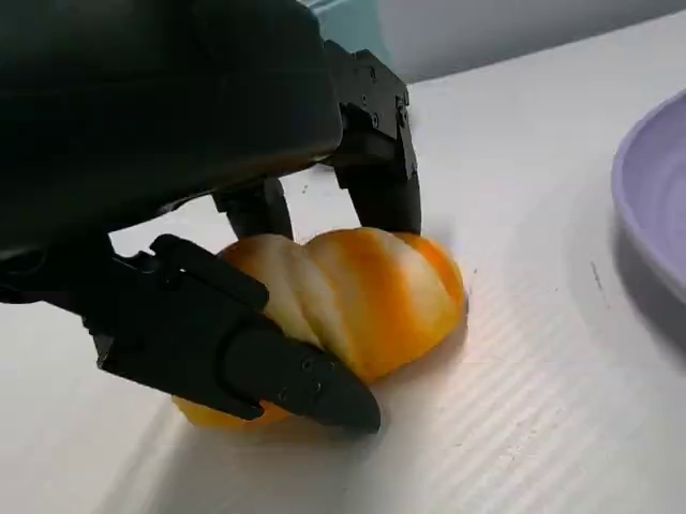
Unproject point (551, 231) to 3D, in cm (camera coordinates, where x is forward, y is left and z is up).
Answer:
(15.4, -7.4, 1.0)

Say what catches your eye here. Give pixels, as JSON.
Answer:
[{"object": "bread", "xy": [354, 305]}]

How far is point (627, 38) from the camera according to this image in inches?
10.48

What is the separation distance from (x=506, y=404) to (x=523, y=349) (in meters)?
0.018

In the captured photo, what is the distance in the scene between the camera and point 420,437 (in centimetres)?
11.0

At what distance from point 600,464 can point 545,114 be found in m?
0.193

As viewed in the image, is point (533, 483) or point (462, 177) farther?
point (462, 177)

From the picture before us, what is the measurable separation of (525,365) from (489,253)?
0.167 feet

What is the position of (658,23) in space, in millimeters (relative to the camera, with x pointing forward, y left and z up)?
(269, -200, 153)

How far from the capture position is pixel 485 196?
186mm

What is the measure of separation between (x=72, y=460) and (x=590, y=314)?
0.178 meters

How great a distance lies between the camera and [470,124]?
0.817ft

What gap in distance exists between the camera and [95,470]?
0.140 metres

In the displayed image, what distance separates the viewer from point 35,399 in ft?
0.604

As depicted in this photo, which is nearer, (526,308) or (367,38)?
(526,308)

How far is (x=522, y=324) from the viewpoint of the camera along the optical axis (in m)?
0.126

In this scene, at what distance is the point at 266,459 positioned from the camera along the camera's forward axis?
12.1 centimetres

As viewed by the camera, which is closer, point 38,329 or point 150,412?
point 150,412
